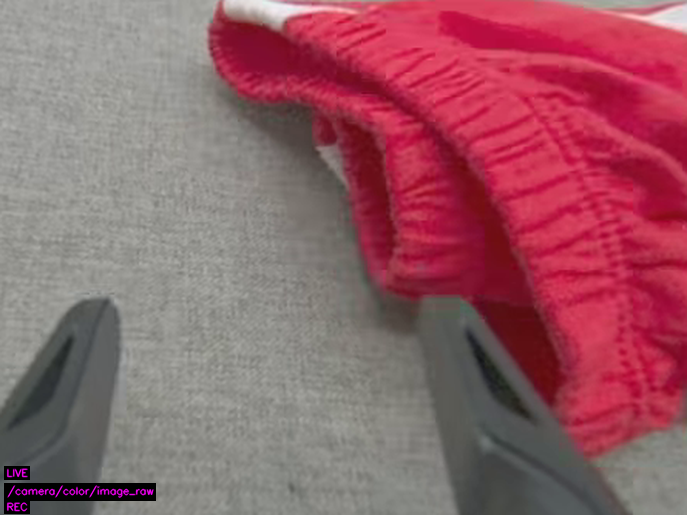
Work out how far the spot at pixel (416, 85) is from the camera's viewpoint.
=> 6.1 inches
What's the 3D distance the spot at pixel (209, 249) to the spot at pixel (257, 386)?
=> 1.4 inches
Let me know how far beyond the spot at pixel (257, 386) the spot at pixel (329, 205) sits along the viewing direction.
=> 1.6 inches
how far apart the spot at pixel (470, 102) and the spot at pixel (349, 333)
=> 2.0 inches
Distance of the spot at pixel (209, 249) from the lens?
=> 6.2 inches
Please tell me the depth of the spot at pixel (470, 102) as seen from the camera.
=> 6.0 inches
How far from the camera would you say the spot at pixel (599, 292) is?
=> 5.6 inches
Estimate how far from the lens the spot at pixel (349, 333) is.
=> 6.0 inches
